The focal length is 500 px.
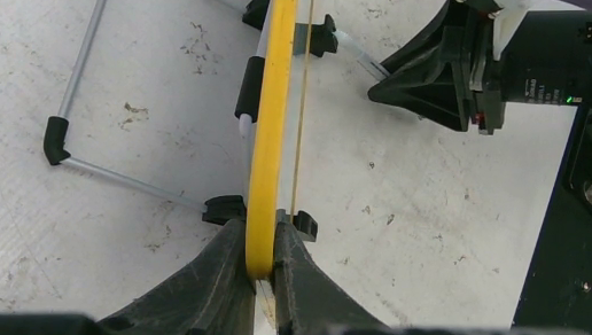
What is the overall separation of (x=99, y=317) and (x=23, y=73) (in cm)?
14.3

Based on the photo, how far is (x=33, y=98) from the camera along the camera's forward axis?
0.274m

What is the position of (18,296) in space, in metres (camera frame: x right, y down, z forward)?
(-0.141, 0.066, 0.246)

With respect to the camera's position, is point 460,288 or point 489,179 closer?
point 460,288

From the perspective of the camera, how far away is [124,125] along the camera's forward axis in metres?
0.298

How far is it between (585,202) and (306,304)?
21.69 inches

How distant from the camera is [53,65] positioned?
0.934ft

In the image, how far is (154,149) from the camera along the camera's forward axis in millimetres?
304

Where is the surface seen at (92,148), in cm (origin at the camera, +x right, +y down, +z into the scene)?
(-11.8, -1.1, 28.4)

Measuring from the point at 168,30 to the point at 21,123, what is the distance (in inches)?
4.44

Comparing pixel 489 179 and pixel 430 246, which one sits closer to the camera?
pixel 430 246

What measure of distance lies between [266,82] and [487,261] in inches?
15.18

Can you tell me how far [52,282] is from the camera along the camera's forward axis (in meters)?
0.255

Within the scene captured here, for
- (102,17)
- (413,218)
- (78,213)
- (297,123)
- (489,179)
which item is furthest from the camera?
(489,179)

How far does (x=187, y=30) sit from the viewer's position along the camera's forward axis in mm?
338

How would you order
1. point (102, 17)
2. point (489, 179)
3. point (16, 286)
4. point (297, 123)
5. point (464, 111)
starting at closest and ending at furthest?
point (16, 286)
point (102, 17)
point (464, 111)
point (297, 123)
point (489, 179)

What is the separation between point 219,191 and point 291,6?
21.6 centimetres

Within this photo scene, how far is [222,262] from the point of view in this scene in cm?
10.4

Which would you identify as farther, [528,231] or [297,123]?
[528,231]

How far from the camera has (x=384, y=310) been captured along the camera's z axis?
0.365 m

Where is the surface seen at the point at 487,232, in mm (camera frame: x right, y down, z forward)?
(171, 58, 449)

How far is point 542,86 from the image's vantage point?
0.965ft

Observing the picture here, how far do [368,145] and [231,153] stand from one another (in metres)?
0.122
